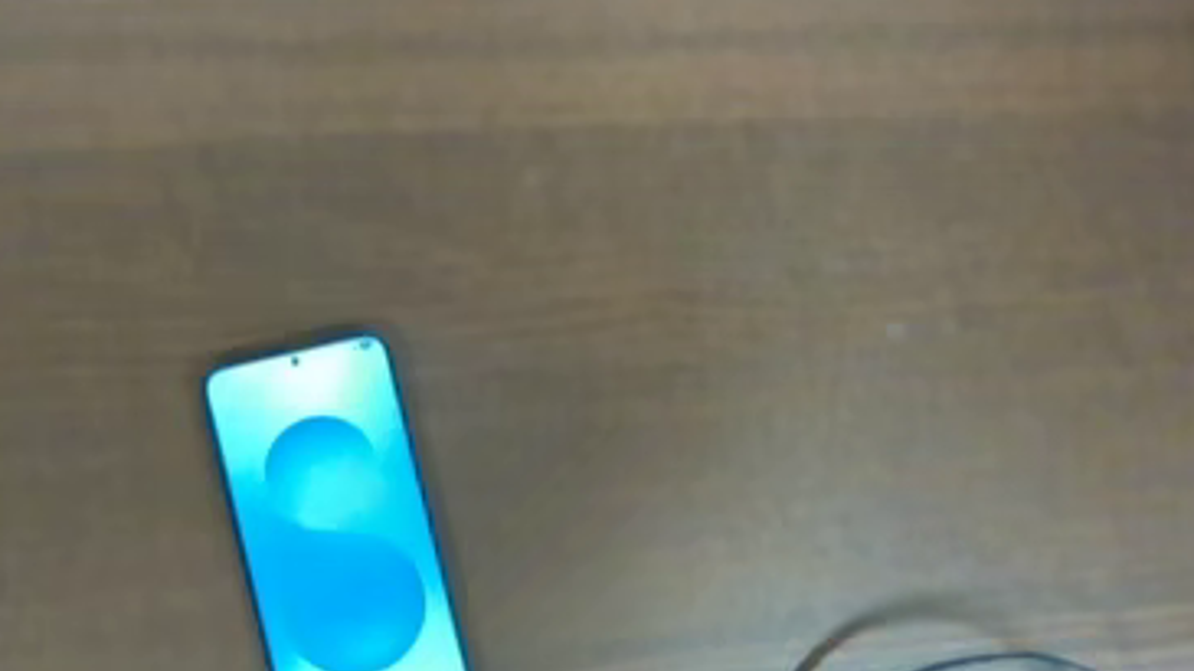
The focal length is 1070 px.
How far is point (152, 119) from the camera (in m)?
0.43
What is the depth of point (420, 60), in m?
0.45
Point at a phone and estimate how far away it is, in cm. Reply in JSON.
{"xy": [305, 404], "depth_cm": 42.0}
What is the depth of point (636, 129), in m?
0.47
